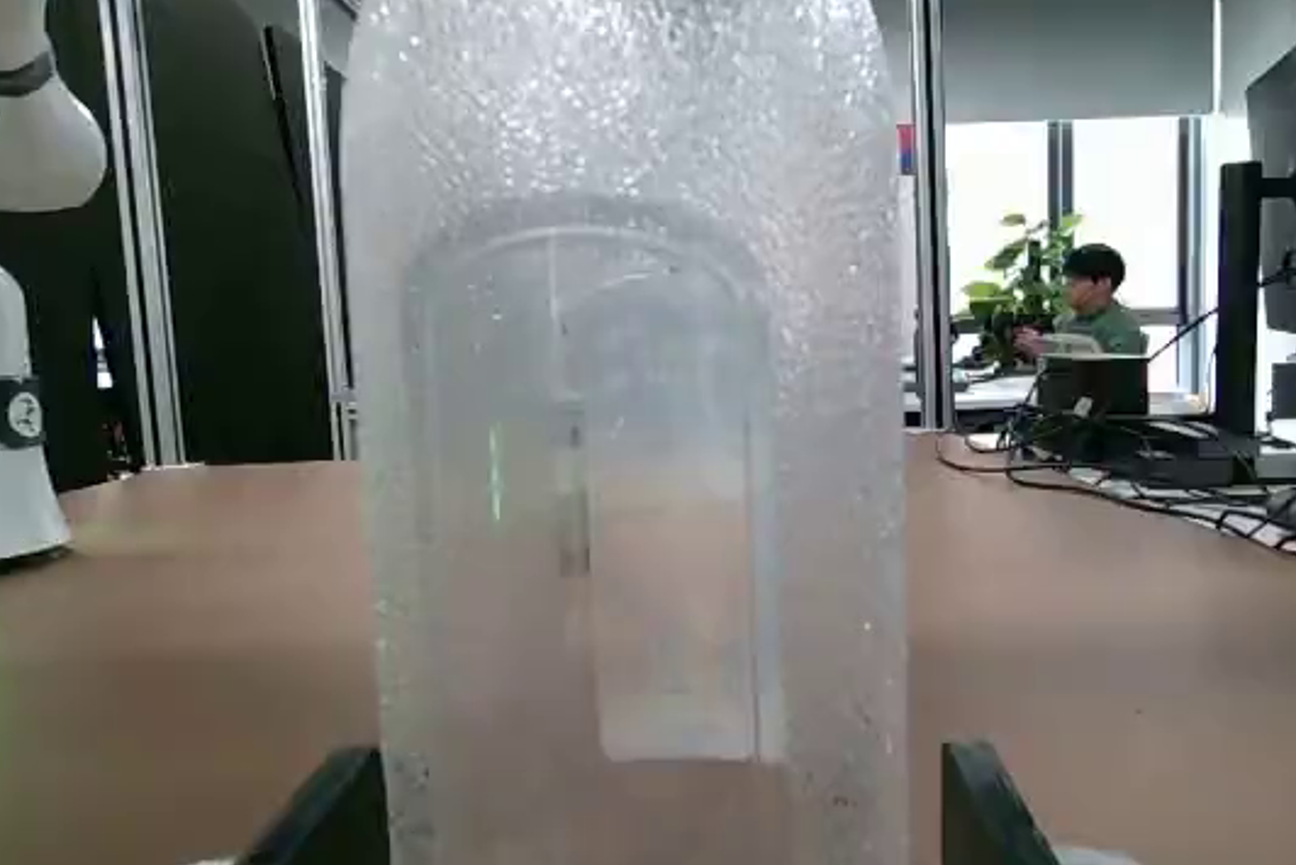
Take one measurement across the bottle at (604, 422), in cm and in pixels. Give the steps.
Real size ≈ 8.1 cm
Endpoints: (362, 429), (901, 415)
Size in pixels = √((901 - 362)² + (429 - 415)²) = 539 px
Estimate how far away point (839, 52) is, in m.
0.127
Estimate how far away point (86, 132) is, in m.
0.815
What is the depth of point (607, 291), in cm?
12.0
